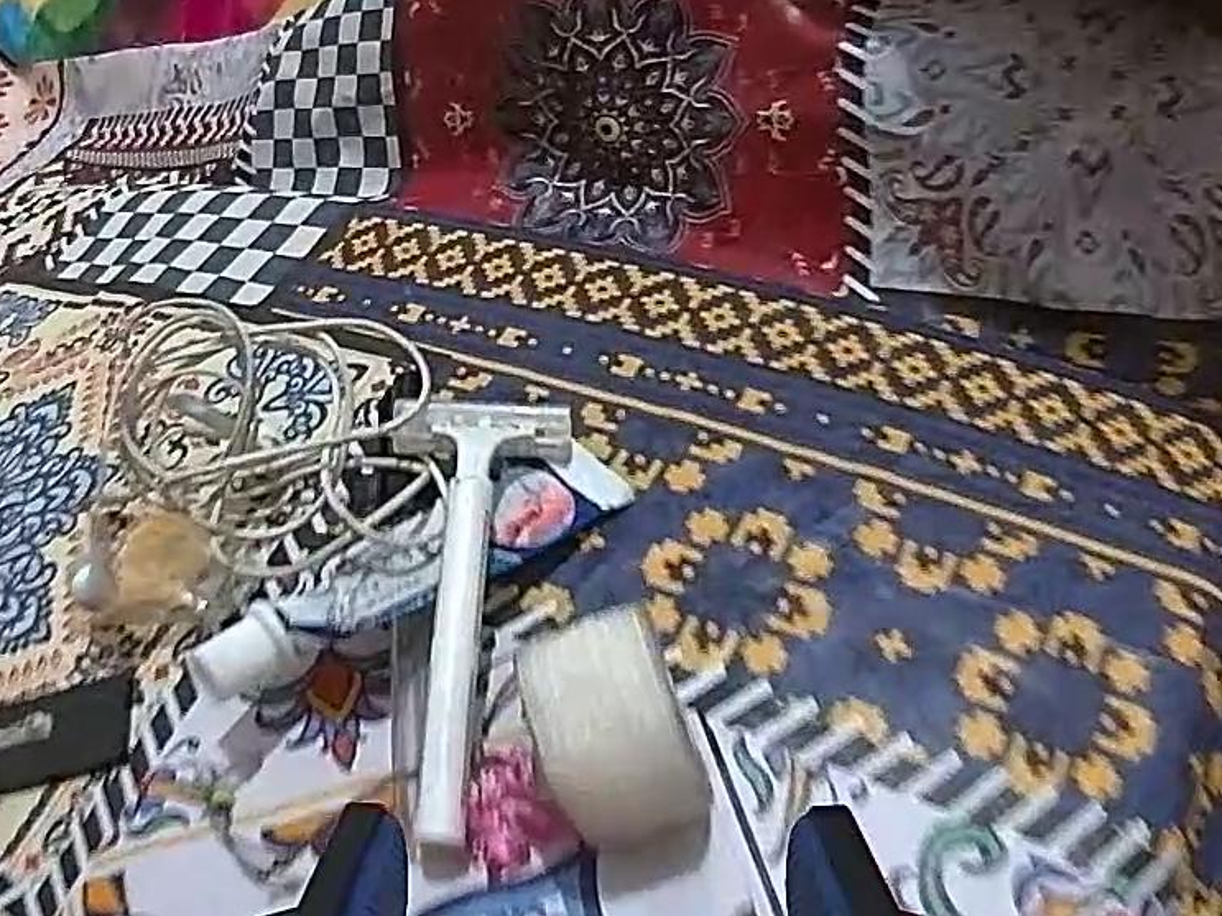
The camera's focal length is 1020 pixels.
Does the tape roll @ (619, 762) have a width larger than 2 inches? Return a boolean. false
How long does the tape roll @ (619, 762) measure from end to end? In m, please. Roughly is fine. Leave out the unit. 0.04
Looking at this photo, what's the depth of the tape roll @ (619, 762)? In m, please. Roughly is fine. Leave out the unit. 0.16
